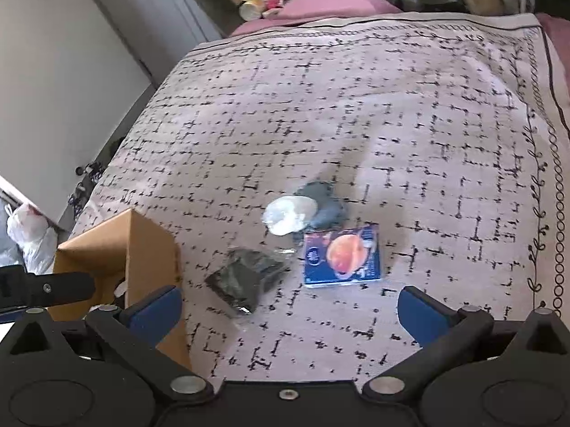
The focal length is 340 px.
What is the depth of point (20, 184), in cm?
113.7
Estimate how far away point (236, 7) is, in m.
0.814
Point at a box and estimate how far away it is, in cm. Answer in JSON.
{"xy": [337, 258], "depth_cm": 30.6}
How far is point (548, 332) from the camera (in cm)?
6.3
